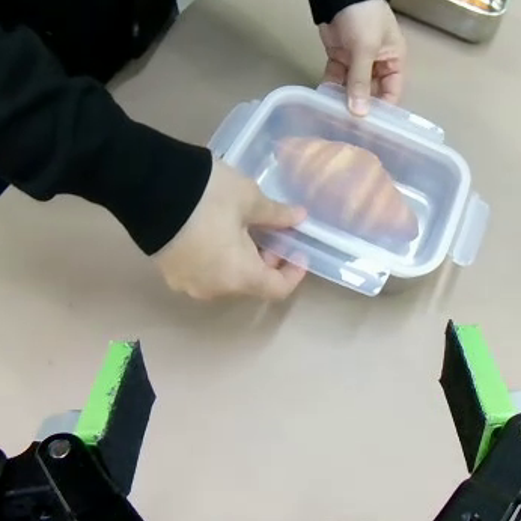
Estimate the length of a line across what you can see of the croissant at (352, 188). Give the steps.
True size ≈ 13.0 cm
Edges: (278, 157), (415, 215)
Apparent size = √((415 − 278)² + (215 − 157)²) = 149 px
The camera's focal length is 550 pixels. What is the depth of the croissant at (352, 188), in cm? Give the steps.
Distance = focal length × true size ÷ apparent size = 550 × 13.0 ÷ 149 = 48.0 cm
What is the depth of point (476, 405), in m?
0.104
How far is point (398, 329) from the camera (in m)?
0.428
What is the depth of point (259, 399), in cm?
38.9
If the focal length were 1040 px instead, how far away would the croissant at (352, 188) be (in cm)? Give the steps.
Distance = focal length × true size ÷ apparent size = 1040 × 13.0 ÷ 149 = 90.7 cm
